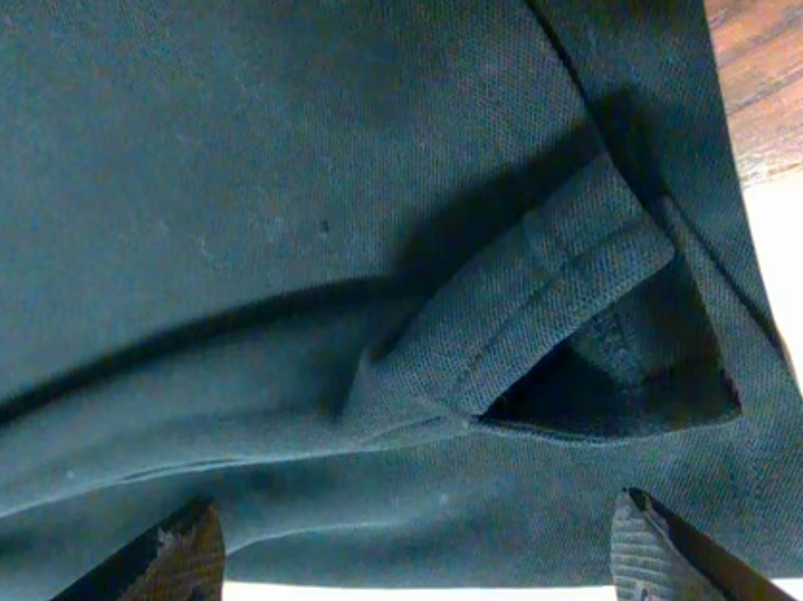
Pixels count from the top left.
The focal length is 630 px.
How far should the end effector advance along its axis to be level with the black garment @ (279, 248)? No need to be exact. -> approx. 8 centimetres
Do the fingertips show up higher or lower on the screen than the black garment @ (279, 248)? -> lower
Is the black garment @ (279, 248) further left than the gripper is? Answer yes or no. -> yes
